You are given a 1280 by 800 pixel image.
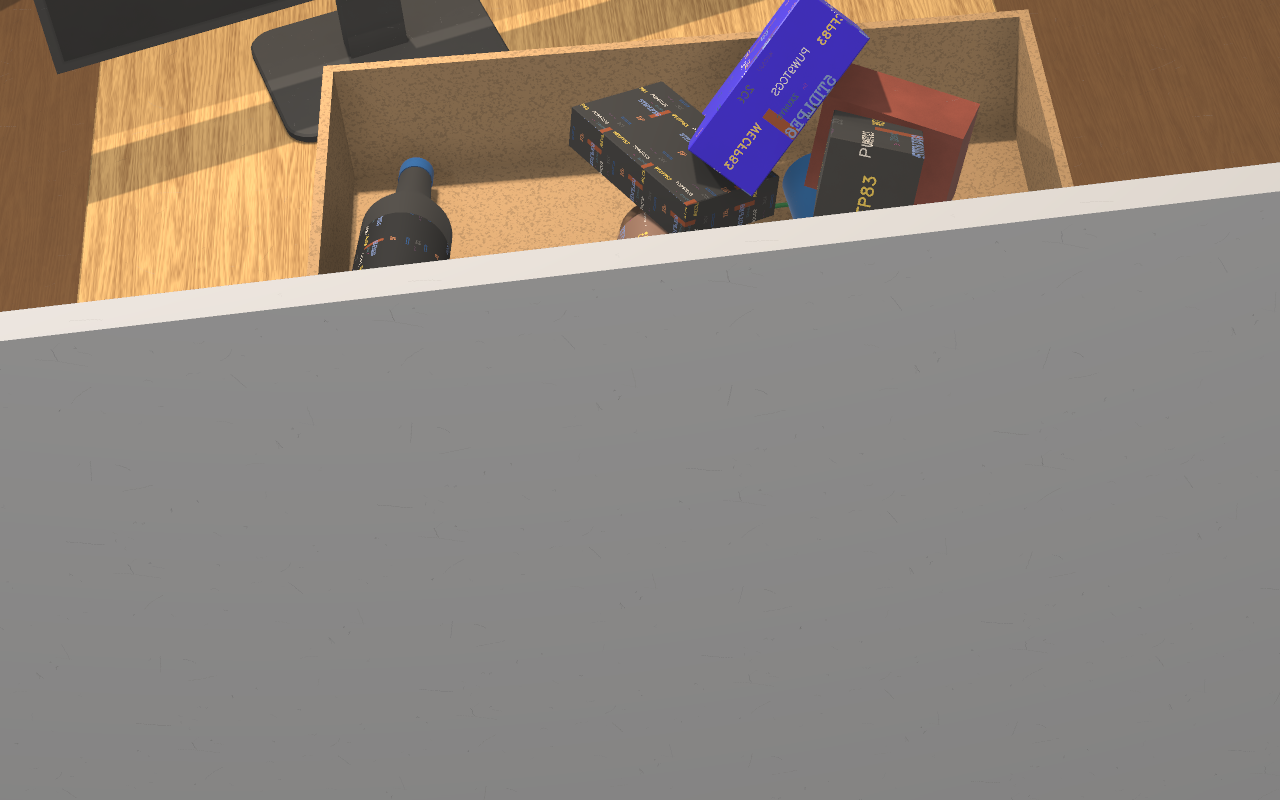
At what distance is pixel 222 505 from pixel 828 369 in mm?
316

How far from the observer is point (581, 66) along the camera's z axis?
1988mm

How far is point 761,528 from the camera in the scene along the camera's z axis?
124.7 centimetres

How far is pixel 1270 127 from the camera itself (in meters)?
2.966

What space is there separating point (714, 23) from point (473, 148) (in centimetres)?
28.7

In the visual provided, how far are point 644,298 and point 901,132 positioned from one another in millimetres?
719

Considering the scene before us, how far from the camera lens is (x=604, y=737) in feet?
4.497

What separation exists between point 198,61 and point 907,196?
2.595 feet

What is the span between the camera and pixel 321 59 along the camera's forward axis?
217.1 cm

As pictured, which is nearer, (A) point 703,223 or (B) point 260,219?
(A) point 703,223

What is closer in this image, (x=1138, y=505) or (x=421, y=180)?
(x=1138, y=505)

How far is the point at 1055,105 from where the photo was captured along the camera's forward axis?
3023mm

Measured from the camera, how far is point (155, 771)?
1.351 metres

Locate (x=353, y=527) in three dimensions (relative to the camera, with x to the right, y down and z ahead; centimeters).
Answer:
(-14.9, 6.6, 121.4)

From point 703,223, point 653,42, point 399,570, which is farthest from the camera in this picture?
point 653,42

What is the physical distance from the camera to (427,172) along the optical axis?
2016 millimetres

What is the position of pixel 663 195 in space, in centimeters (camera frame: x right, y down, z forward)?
(1.8, -16.0, 182.3)

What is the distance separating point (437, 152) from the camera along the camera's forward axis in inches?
80.73

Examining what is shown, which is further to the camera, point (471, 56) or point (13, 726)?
point (471, 56)

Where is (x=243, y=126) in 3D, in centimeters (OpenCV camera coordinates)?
(-36.1, -24.9, 212.8)

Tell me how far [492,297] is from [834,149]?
0.669m

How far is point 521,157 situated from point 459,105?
79 millimetres

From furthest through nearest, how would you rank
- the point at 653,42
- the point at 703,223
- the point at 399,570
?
the point at 653,42, the point at 703,223, the point at 399,570
